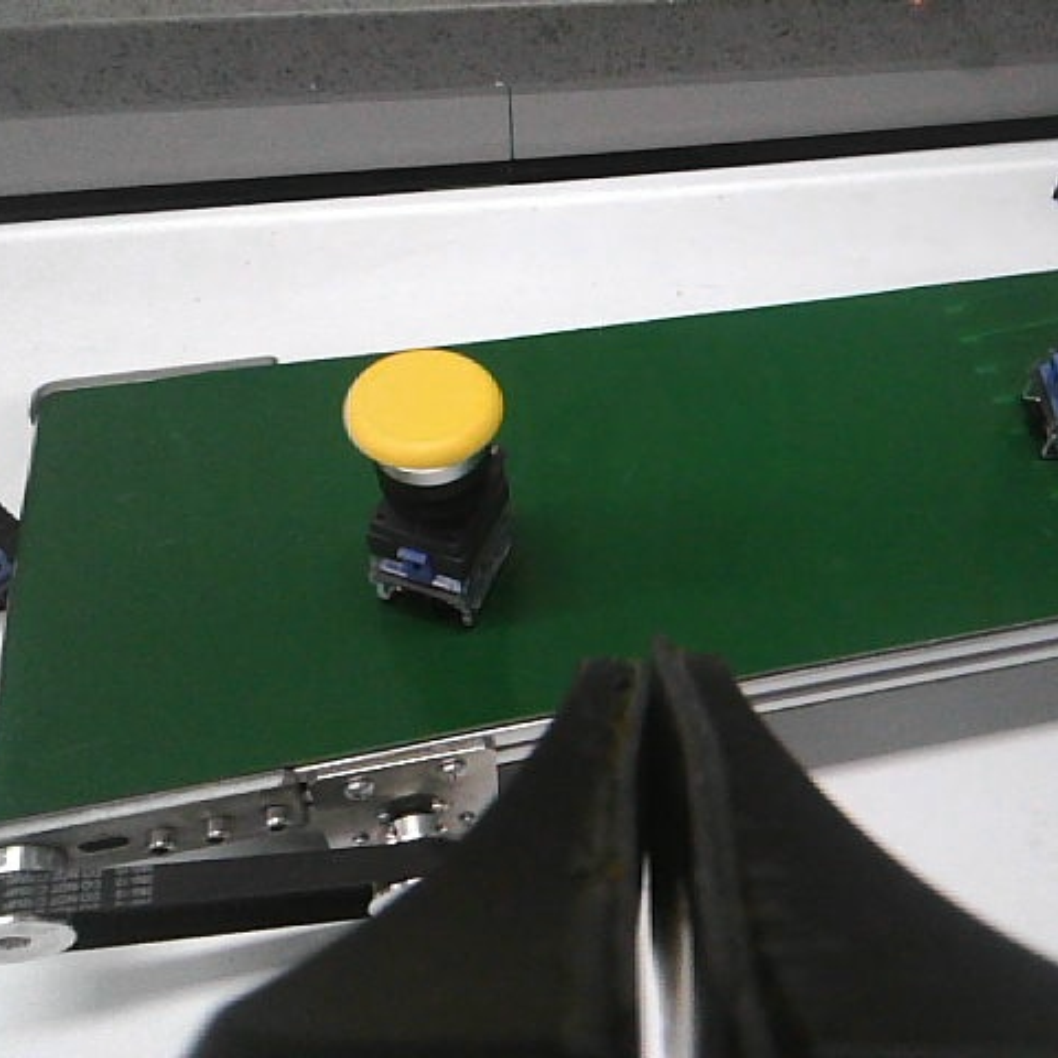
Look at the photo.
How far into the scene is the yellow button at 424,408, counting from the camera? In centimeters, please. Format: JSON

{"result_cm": 25.7}

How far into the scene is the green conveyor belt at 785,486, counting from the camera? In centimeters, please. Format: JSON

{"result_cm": 34.7}

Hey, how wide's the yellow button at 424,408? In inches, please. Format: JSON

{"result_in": 1.5}

